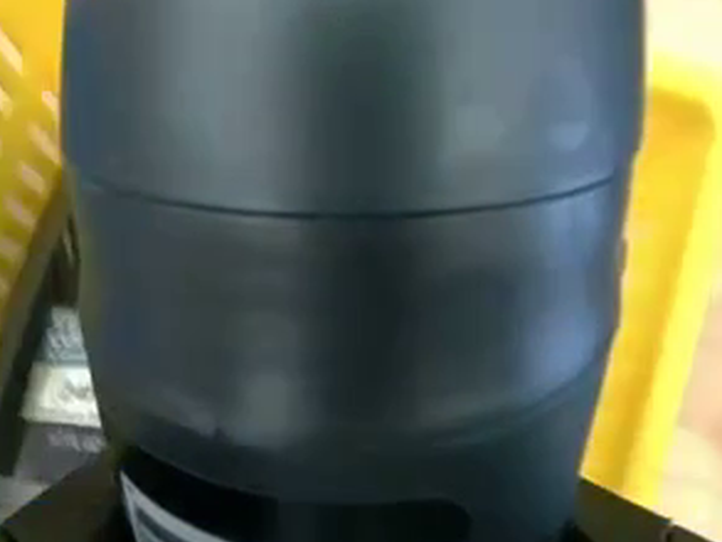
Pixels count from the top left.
the dark grey bottle at x=343, y=195 depth estimate (cm):
5
point x=215, y=407 depth (cm):
6
depth reading for point x=296, y=493 (cm):
6
point-to-point distance the dark grey bottle at x=343, y=195–point x=87, y=511 (cm):
4
point x=205, y=481 distance from point x=567, y=434 (cm):
3
extra camera distance point x=686, y=341 compared to point x=567, y=434 (cm):
5
camera-to-point x=205, y=481 distance (cm):
6
